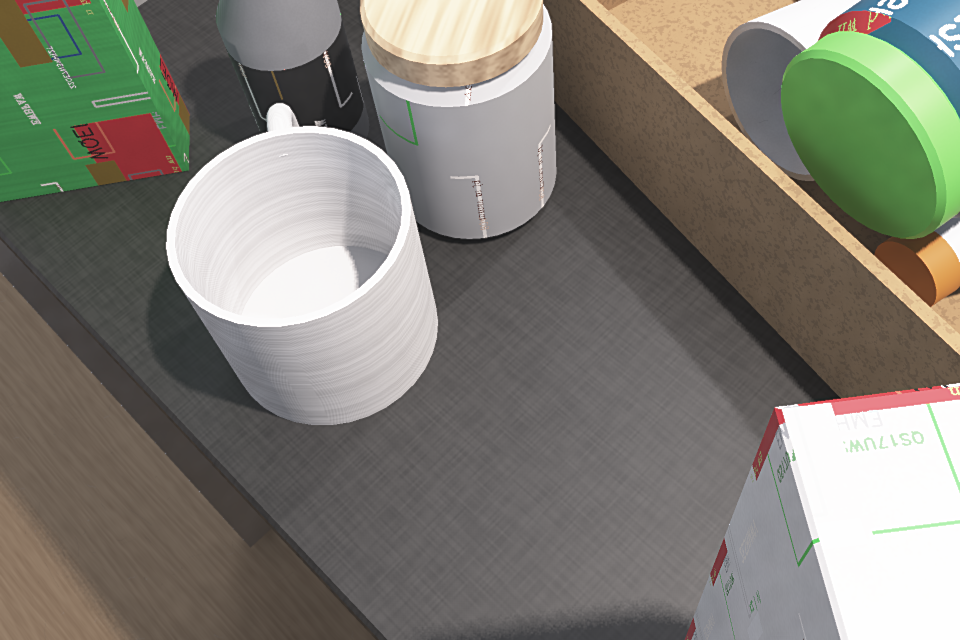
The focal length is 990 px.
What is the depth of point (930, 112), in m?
0.30
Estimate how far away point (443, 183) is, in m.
0.39
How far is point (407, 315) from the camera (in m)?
0.36
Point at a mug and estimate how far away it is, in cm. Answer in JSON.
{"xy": [303, 256], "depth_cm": 43.0}
